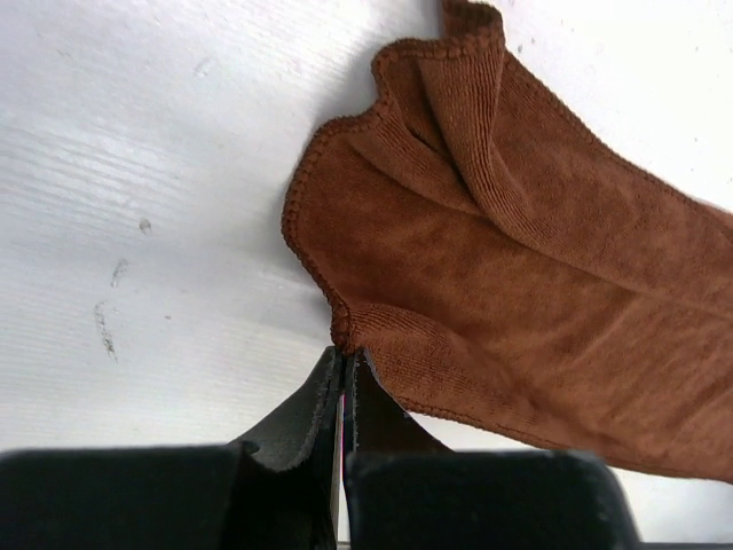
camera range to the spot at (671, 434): 34 cm
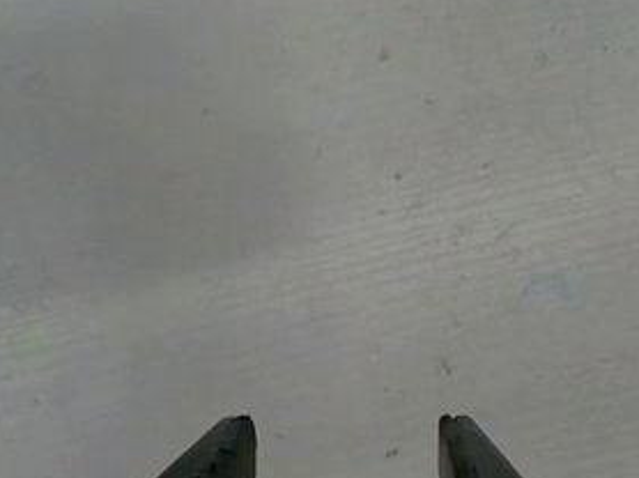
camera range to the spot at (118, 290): 23 cm
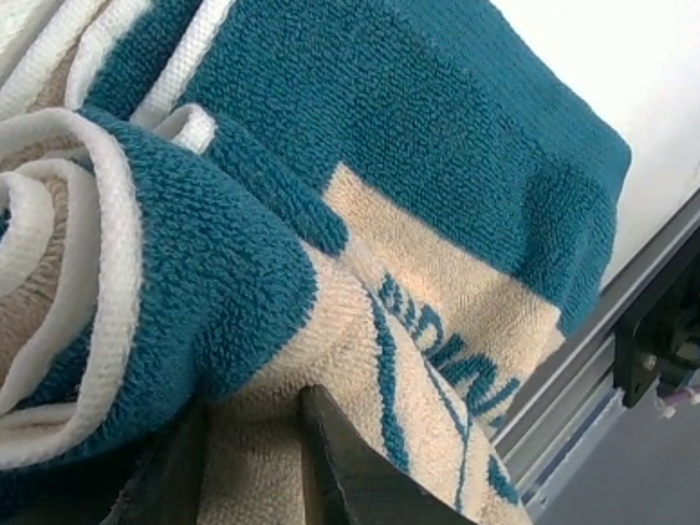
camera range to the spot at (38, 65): 13 cm
